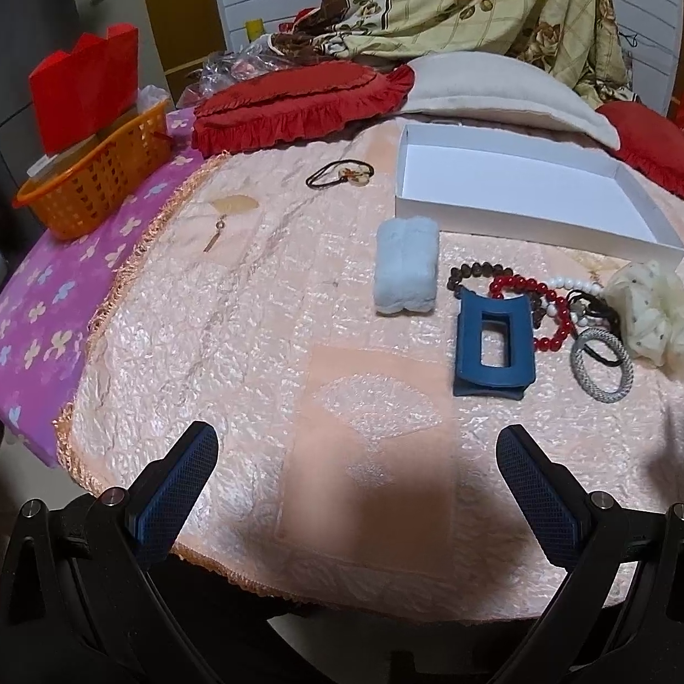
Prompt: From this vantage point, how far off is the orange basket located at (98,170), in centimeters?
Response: Estimated at 34.6 centimeters.

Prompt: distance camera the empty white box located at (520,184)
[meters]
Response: The depth is 0.340 meters.

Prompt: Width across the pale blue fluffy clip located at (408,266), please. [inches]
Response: Best guess: 1.7 inches.

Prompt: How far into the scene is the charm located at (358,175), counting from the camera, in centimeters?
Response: I'd estimate 35.3 centimeters.

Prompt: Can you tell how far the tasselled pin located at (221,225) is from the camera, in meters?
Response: Approximately 0.333 meters.

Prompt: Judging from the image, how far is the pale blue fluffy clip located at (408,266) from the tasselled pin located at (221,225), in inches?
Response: I'd say 8.8 inches.

